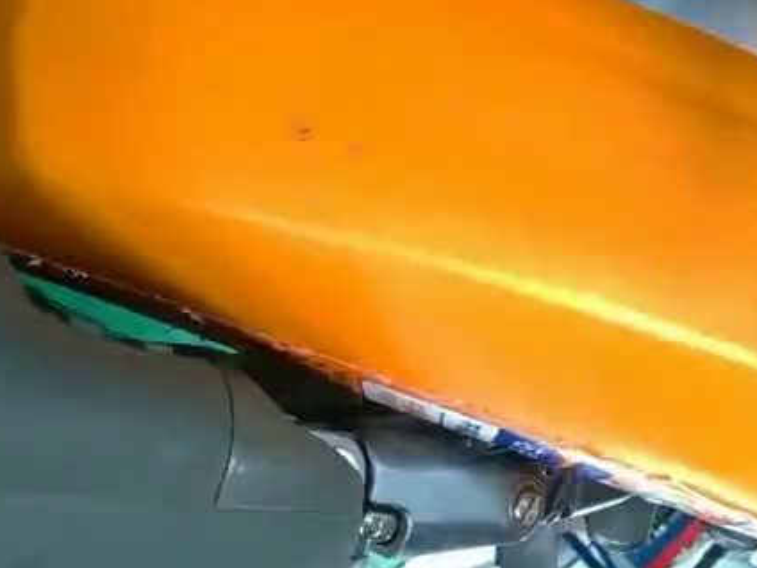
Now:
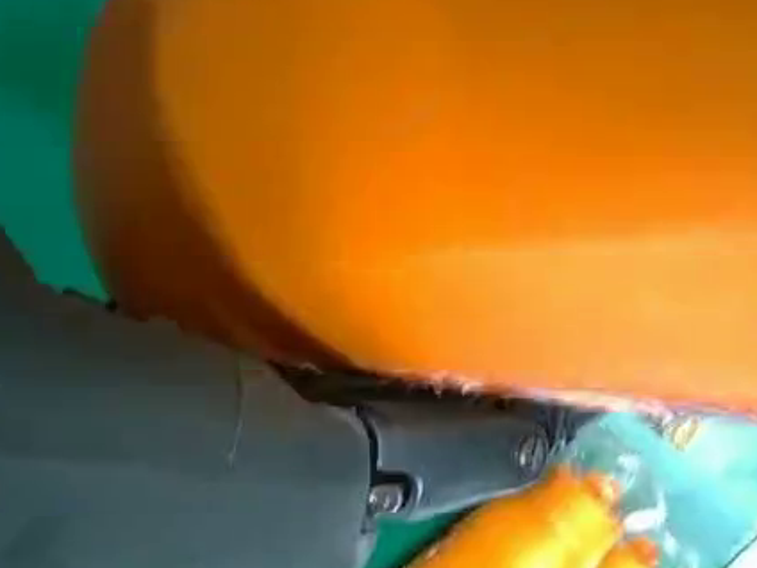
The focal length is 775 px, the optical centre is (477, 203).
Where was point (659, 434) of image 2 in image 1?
hidden
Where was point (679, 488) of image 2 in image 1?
hidden
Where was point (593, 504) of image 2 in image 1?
hidden
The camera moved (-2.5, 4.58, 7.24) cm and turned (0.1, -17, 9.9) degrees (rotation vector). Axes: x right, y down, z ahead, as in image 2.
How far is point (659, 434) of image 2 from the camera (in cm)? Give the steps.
In image 1: hidden, so can't triangulate
Depth ~ 51.8 cm
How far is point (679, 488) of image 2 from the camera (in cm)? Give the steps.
In image 1: hidden, so can't triangulate
Depth ~ 59.2 cm
